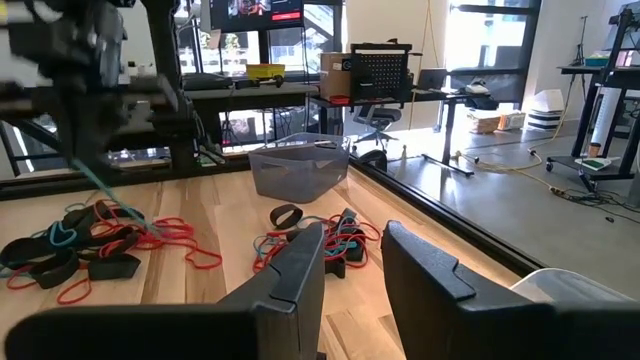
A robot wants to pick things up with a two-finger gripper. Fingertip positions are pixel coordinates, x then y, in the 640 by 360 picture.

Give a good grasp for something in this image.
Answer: [[263, 229], [308, 214]]

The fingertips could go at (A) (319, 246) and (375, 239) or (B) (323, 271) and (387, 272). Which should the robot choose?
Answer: A

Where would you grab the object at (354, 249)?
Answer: [[324, 245], [374, 245]]

